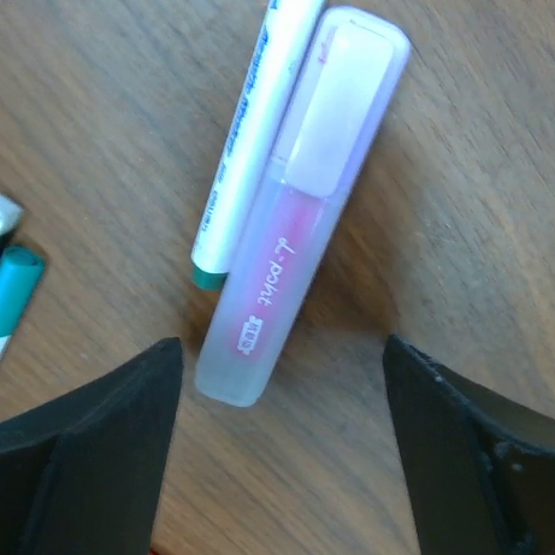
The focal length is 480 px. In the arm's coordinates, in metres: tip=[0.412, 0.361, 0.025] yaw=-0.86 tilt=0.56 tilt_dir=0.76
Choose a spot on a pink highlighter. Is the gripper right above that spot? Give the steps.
Pink highlighter: at (358, 53)
Spot straight below the gripper: (282, 346)
Offset right in the image ≈ 0.019 m
Offset up in the image ≈ 0.082 m
Image right, in the arm's axes = (cos(yaw), sin(yaw)) = (cos(-0.86), sin(-0.86)) = (0.652, -0.758)
Image up, in the arm's axes = (-sin(yaw), cos(yaw)) = (0.758, 0.652)
Move = offset right × image right + offset up × image up = 0.019 × (0.652, -0.758) + 0.082 × (0.758, 0.652) = (0.075, 0.039) m
New position = tip + move = (0.412, 0.361) + (0.075, 0.039) = (0.487, 0.400) m
Distance to move = √(0.075² + 0.039²) = 0.085 m
Lined up (within 0.02 m)? 0.085 ≥ 0.02, so no
